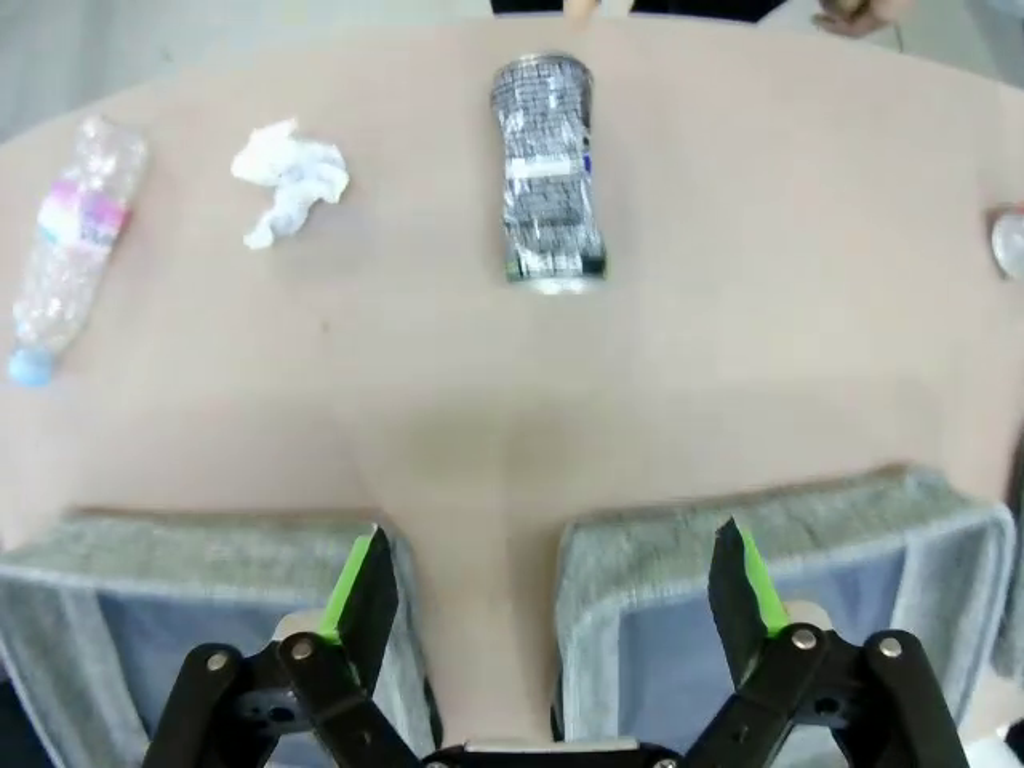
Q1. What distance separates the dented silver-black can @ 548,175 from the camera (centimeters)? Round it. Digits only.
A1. 25

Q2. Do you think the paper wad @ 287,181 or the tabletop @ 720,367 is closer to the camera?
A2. paper wad

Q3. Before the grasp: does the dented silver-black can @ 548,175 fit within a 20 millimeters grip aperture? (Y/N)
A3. N

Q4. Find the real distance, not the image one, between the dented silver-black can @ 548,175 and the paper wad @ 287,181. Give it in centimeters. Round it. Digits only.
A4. 13

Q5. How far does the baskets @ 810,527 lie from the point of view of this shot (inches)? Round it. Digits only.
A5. 11

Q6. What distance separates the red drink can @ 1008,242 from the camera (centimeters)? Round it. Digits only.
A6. 30

